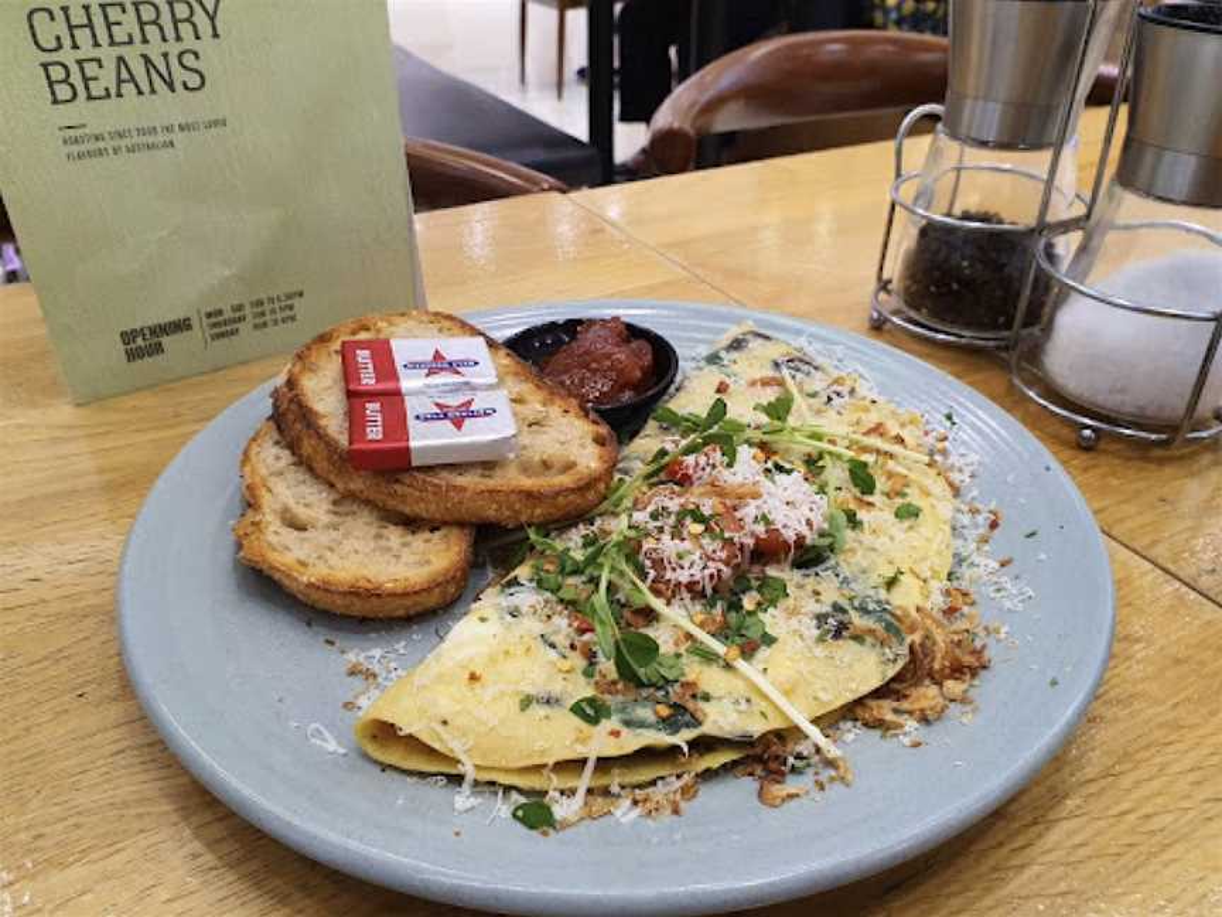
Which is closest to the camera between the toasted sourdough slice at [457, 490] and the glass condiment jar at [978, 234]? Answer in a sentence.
Of the toasted sourdough slice at [457, 490] and the glass condiment jar at [978, 234], the one in front from the camera's view is the toasted sourdough slice.
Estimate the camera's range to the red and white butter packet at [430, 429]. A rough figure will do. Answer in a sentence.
Relative to the camera, the red and white butter packet at [430, 429] sits at a depth of 48 centimeters.
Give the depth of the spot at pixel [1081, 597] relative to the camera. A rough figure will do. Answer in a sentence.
The z-distance from the camera to the spot at pixel [1081, 597] is 45 centimeters.
